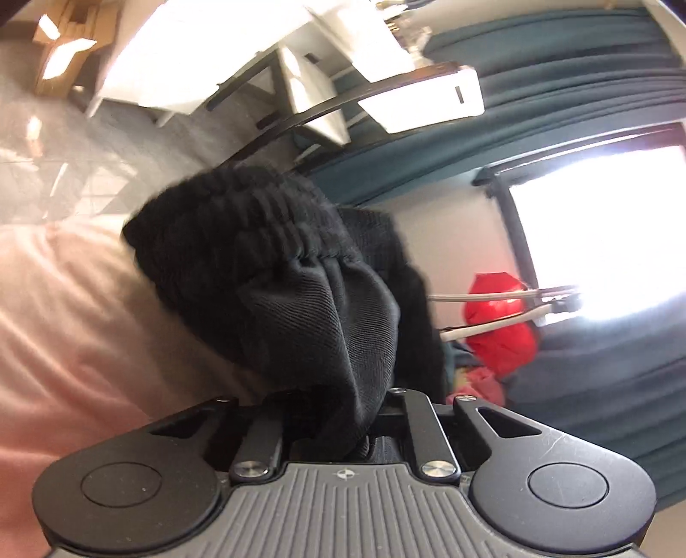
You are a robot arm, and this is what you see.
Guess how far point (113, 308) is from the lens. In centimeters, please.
I'd estimate 12.7 centimeters.
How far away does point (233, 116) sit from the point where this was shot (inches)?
Roughly 47.6 inches from the viewpoint.
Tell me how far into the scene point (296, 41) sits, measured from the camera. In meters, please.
The camera is 1.031 meters from point (296, 41).
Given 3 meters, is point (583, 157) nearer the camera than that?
yes
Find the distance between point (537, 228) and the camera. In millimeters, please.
Close to 1404 millimeters.
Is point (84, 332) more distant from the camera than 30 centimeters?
no
